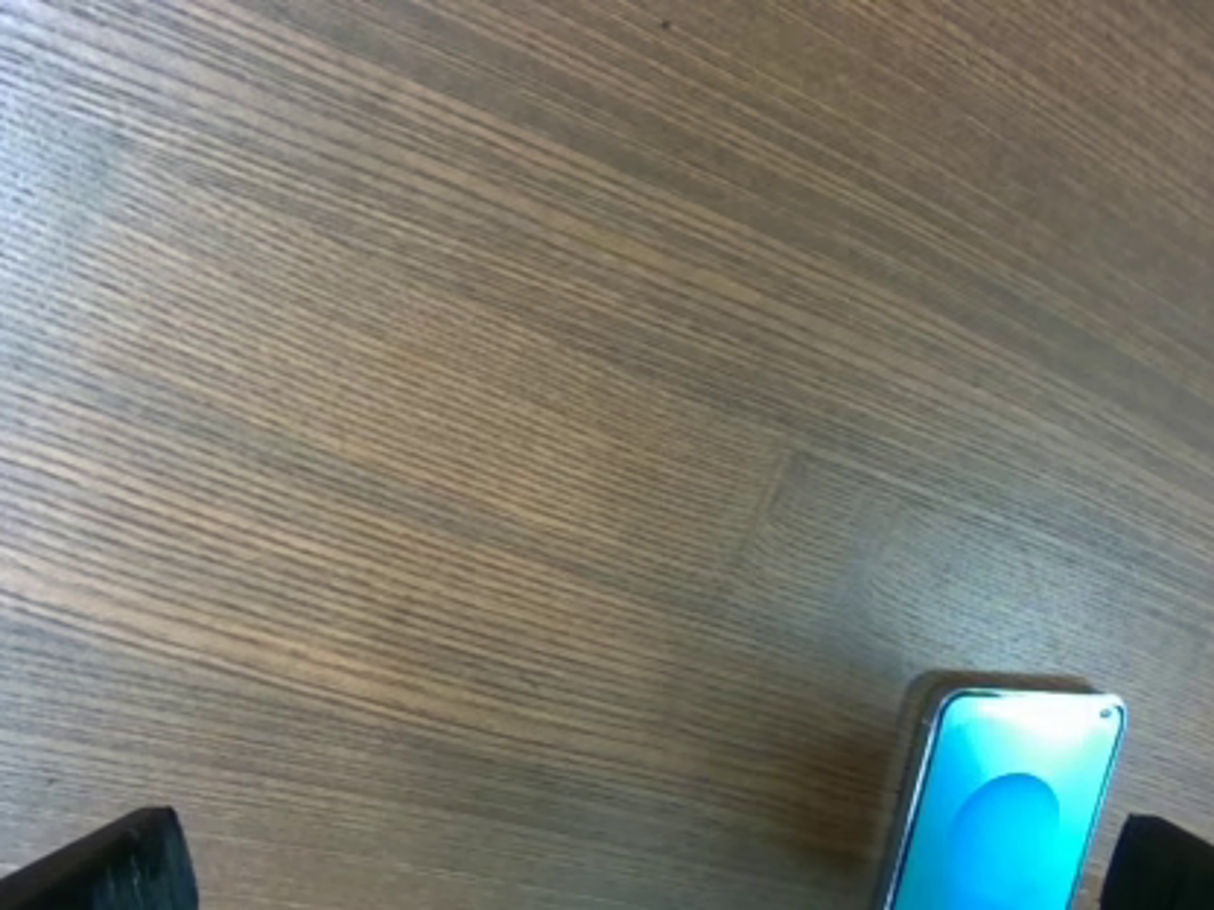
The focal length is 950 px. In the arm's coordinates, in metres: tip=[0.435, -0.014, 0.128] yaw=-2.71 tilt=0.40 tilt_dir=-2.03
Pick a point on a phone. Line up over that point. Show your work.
Phone: pixel (1017, 748)
Spot straight below the gripper: (475, 547)
Gap right in the picture ≈ 0.160 m
Gap up in the picture ≈ -0.071 m
Picture right, in the arm's axes = (cos(yaw), sin(yaw)) = (cos(-2.71), sin(-2.71)) = (-0.908, -0.418)
Picture up, in the arm's axes = (-sin(yaw), cos(yaw)) = (0.418, -0.908)
Move = gap right × picture right + gap up × picture up = 0.160 × (-0.908, -0.418) + (-0.071) × (0.418, -0.908) = (-0.175, -0.002) m
New position = tip + move = (0.435, -0.014) + (-0.175, -0.002) = (0.260, -0.016) m
Length of the move = √((-0.175)² + (-0.002)²) = 0.175 m
Lined up before moving (within 0.02 m)? 0.175 ≥ 0.02, so no
